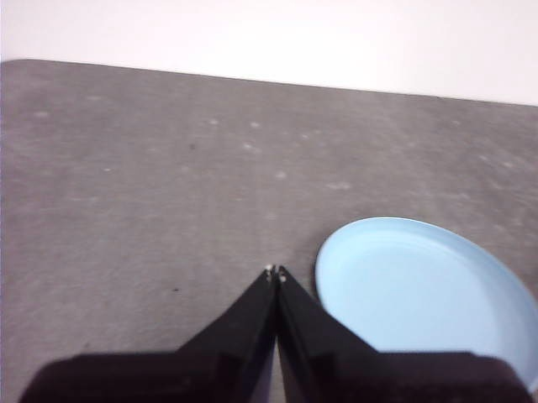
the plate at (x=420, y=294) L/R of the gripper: right
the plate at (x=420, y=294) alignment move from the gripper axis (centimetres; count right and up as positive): (14, -14)
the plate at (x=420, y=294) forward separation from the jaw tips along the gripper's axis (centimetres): 20
